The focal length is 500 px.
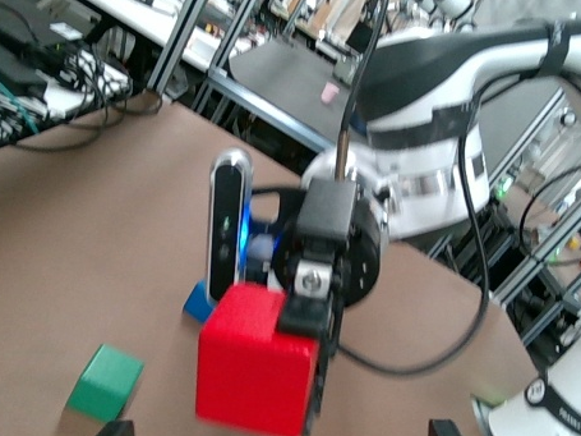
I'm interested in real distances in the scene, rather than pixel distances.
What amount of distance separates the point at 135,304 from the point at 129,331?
2.11 inches

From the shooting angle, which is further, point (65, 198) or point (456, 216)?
point (65, 198)

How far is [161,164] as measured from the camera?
3.560 feet

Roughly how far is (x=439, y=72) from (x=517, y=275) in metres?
1.35

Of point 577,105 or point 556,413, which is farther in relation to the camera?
point 556,413

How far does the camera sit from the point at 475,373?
104.4 centimetres

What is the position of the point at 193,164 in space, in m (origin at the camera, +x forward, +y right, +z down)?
(1.175, -0.225, -0.124)

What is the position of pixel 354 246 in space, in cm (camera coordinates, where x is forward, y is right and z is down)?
(35.5, 4.6, 2.1)

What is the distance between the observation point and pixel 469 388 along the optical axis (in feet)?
3.21

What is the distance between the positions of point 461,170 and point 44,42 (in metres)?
1.05

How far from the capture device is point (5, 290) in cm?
58.9

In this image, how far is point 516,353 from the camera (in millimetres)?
1265

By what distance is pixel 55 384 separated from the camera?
1.708 feet

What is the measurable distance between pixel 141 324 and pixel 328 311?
0.42 metres

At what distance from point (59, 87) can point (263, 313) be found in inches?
39.52

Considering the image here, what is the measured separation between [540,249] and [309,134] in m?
0.95

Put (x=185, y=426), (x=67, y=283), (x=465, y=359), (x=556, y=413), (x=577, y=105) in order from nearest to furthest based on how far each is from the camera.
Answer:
(x=577, y=105), (x=185, y=426), (x=67, y=283), (x=556, y=413), (x=465, y=359)

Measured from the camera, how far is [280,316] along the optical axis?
0.29m

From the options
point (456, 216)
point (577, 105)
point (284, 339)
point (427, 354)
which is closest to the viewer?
point (284, 339)

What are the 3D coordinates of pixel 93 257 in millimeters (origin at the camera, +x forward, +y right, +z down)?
(719, -281, 58)

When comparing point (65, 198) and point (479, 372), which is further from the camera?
point (479, 372)

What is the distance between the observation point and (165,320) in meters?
0.69

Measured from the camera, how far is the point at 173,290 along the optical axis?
750 mm
